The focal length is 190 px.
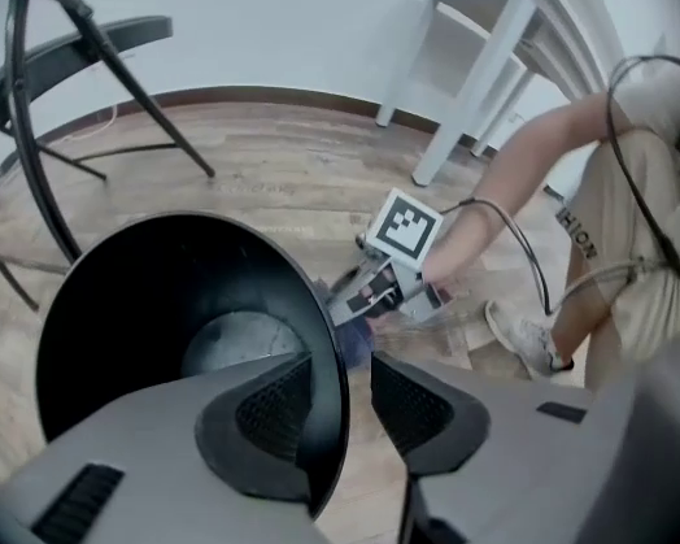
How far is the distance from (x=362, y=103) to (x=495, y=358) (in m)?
1.19

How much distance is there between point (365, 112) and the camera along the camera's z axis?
2.772 feet

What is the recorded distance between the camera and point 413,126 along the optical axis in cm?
92.1

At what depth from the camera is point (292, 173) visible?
52.5 cm

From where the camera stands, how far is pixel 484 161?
1013 mm

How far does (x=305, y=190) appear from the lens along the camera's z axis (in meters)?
0.50

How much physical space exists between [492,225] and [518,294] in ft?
1.63

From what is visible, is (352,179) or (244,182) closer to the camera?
(244,182)

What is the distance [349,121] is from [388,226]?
91.0cm

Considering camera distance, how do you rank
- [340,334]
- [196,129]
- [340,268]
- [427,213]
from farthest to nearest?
[196,129], [340,268], [340,334], [427,213]

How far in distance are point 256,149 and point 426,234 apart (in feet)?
2.06

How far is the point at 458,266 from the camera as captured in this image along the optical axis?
0.22 metres

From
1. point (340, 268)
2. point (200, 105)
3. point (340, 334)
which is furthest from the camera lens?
point (200, 105)

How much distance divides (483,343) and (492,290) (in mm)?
174

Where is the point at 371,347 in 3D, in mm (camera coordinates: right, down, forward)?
(45, 108, 270)

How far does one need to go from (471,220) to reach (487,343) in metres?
0.36

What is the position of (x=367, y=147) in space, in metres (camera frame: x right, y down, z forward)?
(0.112, -0.500, 0.691)

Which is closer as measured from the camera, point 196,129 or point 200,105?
point 196,129

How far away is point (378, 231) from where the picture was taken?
0.19m

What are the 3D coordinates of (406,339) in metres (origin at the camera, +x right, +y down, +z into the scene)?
(0.131, 0.135, 0.367)

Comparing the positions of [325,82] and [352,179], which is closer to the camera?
[352,179]

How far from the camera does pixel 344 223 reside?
47.5cm

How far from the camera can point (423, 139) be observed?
0.89m
